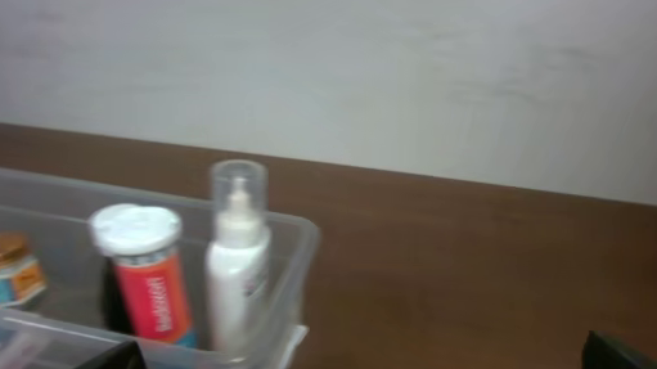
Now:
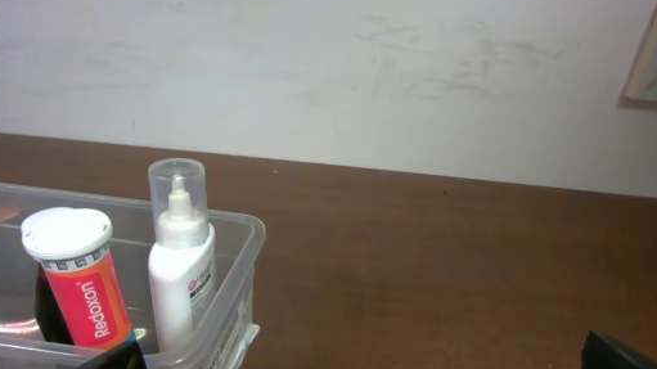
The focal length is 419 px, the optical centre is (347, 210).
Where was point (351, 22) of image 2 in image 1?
[400, 28]
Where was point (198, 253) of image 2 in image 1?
[255, 254]
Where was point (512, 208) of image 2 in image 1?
[560, 219]
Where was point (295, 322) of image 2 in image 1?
[339, 325]
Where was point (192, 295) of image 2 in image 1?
[247, 294]
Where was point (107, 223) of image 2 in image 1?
[177, 222]
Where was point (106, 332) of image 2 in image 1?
[168, 326]
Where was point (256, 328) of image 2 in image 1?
[305, 330]
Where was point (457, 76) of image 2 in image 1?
[506, 83]
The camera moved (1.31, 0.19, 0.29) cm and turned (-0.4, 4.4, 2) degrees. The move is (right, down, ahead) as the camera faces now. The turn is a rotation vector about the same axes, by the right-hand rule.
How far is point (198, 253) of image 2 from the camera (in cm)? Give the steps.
Same point in image 1: (255, 254)
Lens distortion: small
Without the rotation = (255, 254) rotated by (0.4, -4.4, -2) degrees = (222, 256)
Shift in x = 222 - 198 = 24 px
Pixels from centre = 222 - 347 = -125 px
Depth = (focal length · move right - pixels from centre · move ahead) / shift = (419 · 1.31 - (-125) · 0.29) / 24 = (548.89 - (-36.25)) / 24 = 585.14 / 24 = 24.4 cm
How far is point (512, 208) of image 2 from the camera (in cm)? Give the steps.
Same point in image 1: (560, 219)
Lens distortion: small
Without the rotation = (560, 219) rotated by (0.4, -4.4, -2) degrees = (521, 209)
Shift in x = 521 - 512 = 9 px, too small to triangulate
Estimated depth ≈ 54.8 cm
